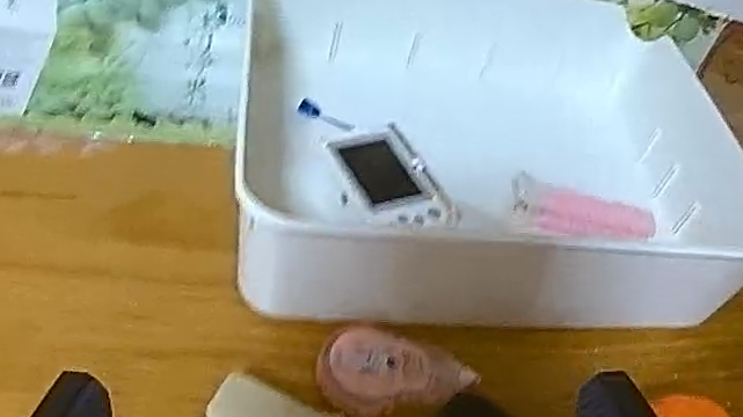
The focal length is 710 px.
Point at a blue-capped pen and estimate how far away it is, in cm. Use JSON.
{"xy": [317, 114], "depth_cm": 46.1}
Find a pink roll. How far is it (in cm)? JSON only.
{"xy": [584, 214], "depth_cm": 42.9}
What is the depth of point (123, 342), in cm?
32.7
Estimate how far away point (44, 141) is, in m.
0.407
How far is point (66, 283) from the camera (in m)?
0.343
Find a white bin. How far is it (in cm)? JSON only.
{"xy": [741, 266], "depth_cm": 34.1}
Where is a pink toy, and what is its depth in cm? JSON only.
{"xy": [387, 365], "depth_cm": 32.8}
